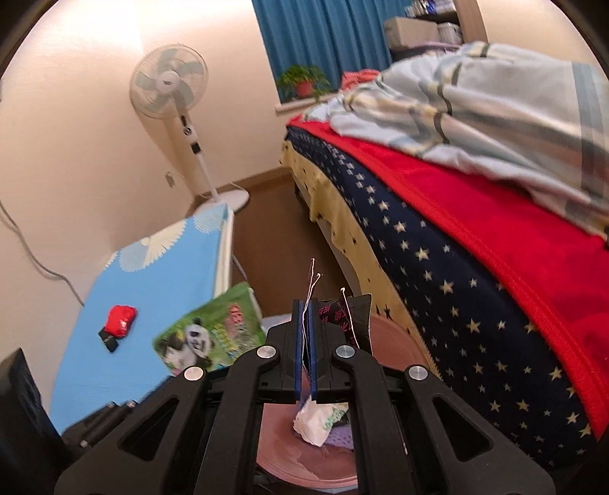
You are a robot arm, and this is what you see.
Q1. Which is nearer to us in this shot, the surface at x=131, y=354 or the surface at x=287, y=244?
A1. surface at x=131, y=354

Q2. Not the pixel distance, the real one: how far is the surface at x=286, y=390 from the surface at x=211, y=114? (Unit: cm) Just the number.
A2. 160.3

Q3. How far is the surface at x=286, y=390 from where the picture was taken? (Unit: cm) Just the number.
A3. 6.4

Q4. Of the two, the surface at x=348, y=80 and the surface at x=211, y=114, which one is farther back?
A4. surface at x=348, y=80

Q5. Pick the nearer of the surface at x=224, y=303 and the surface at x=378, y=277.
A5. surface at x=224, y=303

